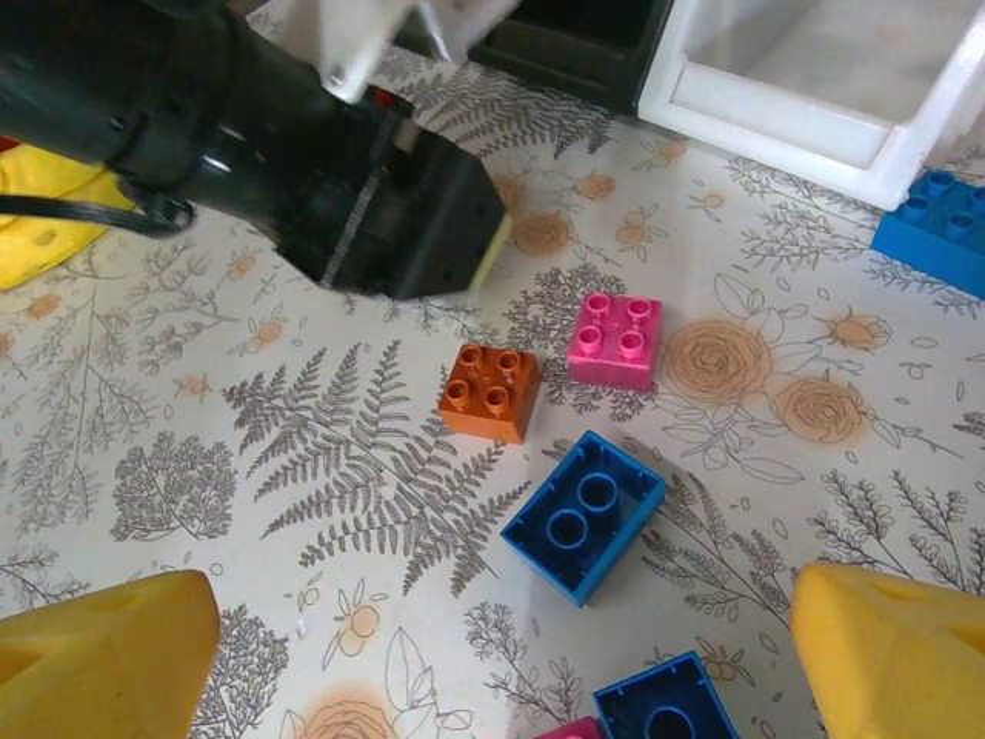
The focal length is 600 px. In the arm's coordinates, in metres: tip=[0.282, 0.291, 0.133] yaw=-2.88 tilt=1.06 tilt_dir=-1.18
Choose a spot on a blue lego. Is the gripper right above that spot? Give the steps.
Blue lego: pixel (601, 496)
Going straight down, the gripper lands at: (584, 691)
Error right in the image ≈ 0.013 m
Error up in the image ≈ 0.059 m
Image right, in the arm's axes = (cos(yaw), sin(yaw)) = (cos(-2.88), sin(-2.88)) = (-0.966, -0.259)
Image up, in the arm's axes = (-sin(yaw), cos(yaw)) = (0.259, -0.966)
Move = error right * image right + error up * image up = 0.013 * (-0.966, -0.259) + 0.059 * (0.259, -0.966) = (0.003, -0.060) m
Target = tip + move = (0.282, 0.291) + (0.003, -0.060) = (0.285, 0.231) m
Distance to move = sqrt(0.003^2 + (-0.060)^2) = 0.060 m
Lined up (within 0.02 m)? 0.060 >= 0.02, so no
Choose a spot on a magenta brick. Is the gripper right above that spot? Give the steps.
Magenta brick: pixel (617, 330)
Going straight down, the gripper lands at: (584, 691)
Error right in the image ≈ 0.026 m
Error up in the image ≈ 0.121 m
Image right, in the arm's axes = (cos(yaw), sin(yaw)) = (cos(-2.88), sin(-2.88)) = (-0.966, -0.259)
Image up, in the arm's axes = (-sin(yaw), cos(yaw)) = (0.259, -0.966)
Move = error right * image right + error up * image up = 0.026 * (-0.966, -0.259) + 0.121 * (0.259, -0.966) = (0.006, -0.124) m
Target = tip + move = (0.282, 0.291) + (0.006, -0.124) = (0.288, 0.167) m
Distance to move = sqrt(0.006^2 + (-0.124)^2) = 0.124 m
Lined up (within 0.02 m)? 0.124 >= 0.02, so no
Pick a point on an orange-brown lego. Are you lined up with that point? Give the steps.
Orange-brown lego: pixel (494, 384)
Going straight down, the gripper lands at: (584, 691)
Error right in the image ≈ -0.023 m
Error up in the image ≈ 0.104 m
Image right, in the arm's axes = (cos(yaw), sin(yaw)) = (cos(-2.88), sin(-2.88)) = (-0.966, -0.259)
Image up, in the arm's axes = (-sin(yaw), cos(yaw)) = (0.259, -0.966)
Move = error right * image right + error up * image up = -0.023 * (-0.966, -0.259) + 0.104 * (0.259, -0.966) = (0.049, -0.095) m
Target = tip + move = (0.282, 0.291) + (0.049, -0.095) = (0.331, 0.196) m
Distance to move = sqrt(0.049^2 + (-0.095)^2) = 0.107 m
Lined up (within 0.02 m)? 0.107 >= 0.02, so no
